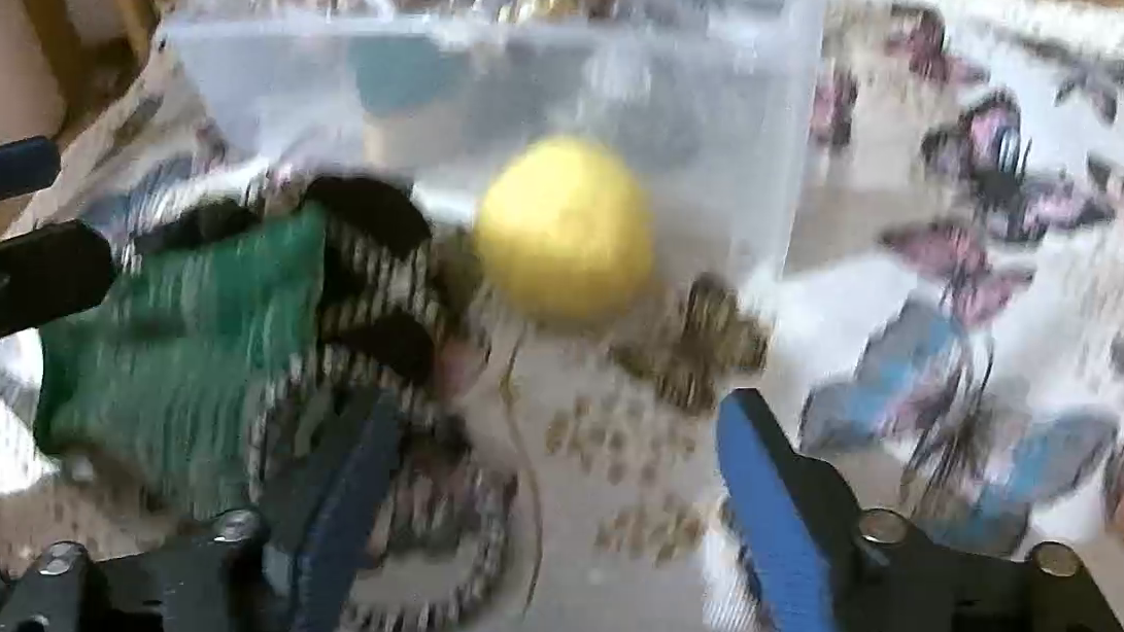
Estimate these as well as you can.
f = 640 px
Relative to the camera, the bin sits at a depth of 6.5 inches.
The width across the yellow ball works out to 1.9 inches.
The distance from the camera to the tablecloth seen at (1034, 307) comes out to 6.1 inches.
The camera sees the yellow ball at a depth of 6.3 inches.
